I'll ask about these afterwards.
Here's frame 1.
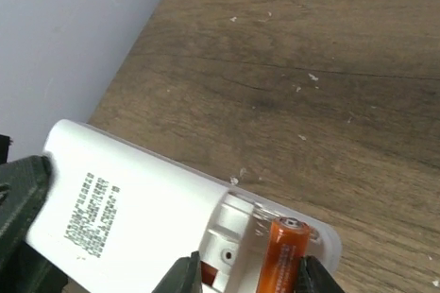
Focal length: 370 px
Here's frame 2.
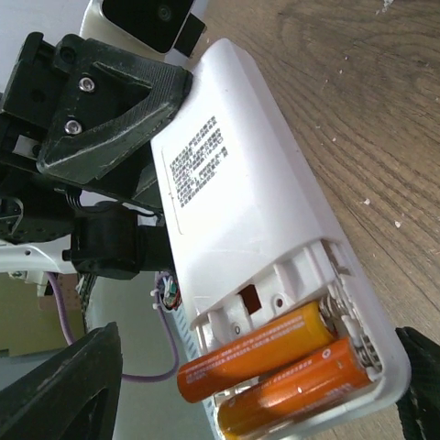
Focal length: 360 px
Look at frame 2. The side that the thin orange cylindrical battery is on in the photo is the right.
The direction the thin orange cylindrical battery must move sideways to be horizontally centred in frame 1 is left.
